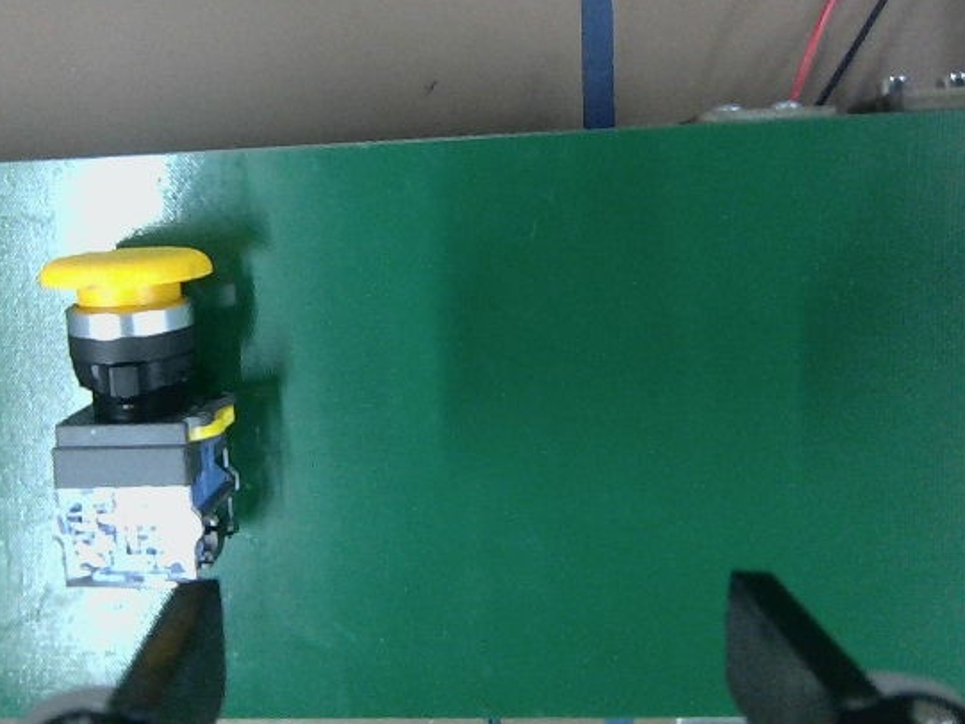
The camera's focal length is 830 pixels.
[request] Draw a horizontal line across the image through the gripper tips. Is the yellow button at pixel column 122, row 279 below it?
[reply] no
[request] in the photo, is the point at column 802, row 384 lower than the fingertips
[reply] no
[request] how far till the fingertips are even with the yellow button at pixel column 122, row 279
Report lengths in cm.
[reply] 3.9 cm
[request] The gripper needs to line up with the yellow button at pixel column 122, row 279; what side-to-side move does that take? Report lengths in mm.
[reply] left: 78 mm
